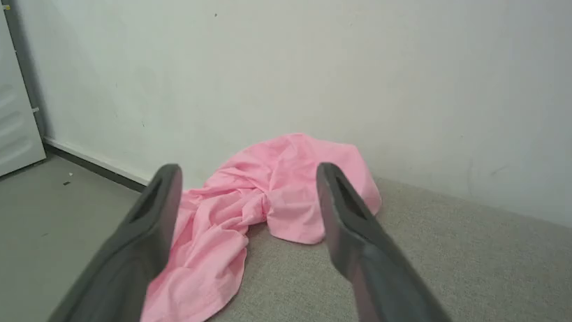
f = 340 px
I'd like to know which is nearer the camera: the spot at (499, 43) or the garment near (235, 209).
garment near (235, 209)
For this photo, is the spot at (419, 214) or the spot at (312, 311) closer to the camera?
spot at (312, 311)
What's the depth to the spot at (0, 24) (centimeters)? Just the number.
92.8
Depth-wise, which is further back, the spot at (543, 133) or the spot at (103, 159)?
spot at (103, 159)
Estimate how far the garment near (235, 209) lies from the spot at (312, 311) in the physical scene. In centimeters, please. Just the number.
13.2
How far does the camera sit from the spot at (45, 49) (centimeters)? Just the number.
96.0
